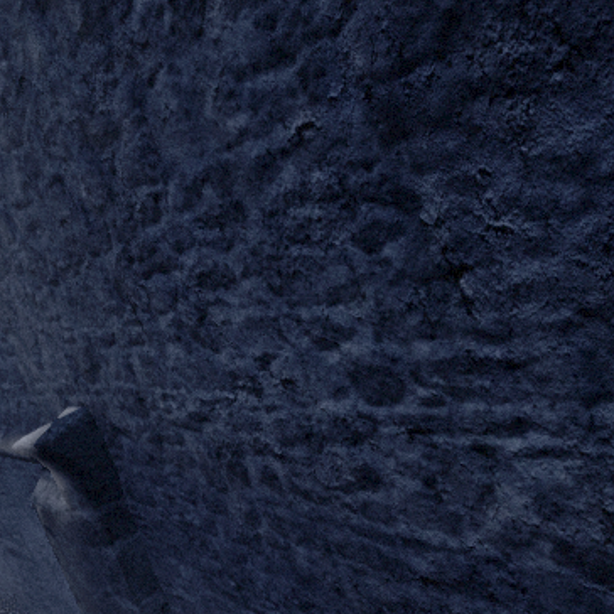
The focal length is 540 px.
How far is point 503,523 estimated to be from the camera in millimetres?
1905

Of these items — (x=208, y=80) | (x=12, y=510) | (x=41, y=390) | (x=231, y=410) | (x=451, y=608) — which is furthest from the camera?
(x=12, y=510)

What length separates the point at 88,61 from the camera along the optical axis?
8.00 ft

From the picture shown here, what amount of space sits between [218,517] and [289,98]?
2.45 m

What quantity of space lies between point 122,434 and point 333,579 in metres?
1.76

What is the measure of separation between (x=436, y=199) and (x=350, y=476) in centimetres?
128

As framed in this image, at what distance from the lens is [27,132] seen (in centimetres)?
300

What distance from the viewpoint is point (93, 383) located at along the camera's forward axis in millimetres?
3621

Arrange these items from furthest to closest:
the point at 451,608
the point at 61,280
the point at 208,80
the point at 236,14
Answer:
1. the point at 61,280
2. the point at 451,608
3. the point at 208,80
4. the point at 236,14

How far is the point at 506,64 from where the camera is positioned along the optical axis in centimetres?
139

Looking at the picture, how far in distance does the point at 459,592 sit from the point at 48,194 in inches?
115

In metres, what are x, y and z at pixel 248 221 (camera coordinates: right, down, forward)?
(-0.24, -0.34, 2.16)

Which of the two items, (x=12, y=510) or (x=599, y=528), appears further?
(x=12, y=510)

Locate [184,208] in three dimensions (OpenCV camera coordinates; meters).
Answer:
(-0.54, -0.43, 2.38)

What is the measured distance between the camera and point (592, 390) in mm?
1541

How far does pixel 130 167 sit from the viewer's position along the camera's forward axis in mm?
2520

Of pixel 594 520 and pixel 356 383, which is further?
pixel 356 383

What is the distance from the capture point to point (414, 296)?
180 cm

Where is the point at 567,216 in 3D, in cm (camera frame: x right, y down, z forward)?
(67, -23, 142)

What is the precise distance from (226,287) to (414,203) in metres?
1.01

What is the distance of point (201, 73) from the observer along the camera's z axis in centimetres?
204

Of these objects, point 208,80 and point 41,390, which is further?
point 41,390

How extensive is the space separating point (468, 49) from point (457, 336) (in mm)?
833
